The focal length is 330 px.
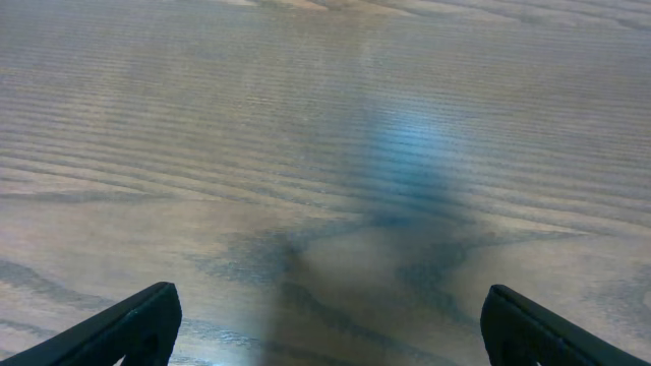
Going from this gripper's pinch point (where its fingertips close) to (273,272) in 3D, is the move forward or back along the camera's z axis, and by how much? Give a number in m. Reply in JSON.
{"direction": "forward", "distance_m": 0.092}

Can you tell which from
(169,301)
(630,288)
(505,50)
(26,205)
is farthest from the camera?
(505,50)

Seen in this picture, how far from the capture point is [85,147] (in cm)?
22.4

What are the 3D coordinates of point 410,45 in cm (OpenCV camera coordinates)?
(6.5, -11.0, 26.0)

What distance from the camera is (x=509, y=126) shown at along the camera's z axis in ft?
0.741

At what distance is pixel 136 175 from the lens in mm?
215

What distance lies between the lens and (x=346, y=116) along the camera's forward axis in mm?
232

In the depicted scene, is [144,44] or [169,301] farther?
[144,44]

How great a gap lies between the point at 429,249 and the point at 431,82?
0.412 feet

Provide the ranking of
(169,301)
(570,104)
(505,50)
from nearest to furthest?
(169,301), (570,104), (505,50)

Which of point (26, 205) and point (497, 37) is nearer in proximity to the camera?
point (26, 205)

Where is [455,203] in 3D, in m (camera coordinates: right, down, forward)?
(0.078, 0.012, 0.203)

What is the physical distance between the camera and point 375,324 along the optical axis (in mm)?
175

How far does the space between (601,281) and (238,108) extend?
0.248m

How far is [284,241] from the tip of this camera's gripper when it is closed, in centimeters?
10.2

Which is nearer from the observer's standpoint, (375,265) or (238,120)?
(375,265)

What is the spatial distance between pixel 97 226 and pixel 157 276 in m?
0.053

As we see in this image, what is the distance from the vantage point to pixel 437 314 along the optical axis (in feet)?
0.577

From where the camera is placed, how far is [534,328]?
0.235ft

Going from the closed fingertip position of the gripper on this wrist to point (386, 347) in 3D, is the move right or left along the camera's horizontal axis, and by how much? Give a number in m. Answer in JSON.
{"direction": "right", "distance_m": 0.031}

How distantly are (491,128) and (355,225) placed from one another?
0.118 metres

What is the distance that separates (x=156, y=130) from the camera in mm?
229

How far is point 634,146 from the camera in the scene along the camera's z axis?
0.217 meters

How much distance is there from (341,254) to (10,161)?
231 mm

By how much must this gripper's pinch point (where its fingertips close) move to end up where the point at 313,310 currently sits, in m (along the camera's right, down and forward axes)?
(-0.007, 0.035, 0.083)

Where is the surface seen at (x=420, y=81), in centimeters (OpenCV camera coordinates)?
(6.8, -7.6, 24.3)

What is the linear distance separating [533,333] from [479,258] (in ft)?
0.405
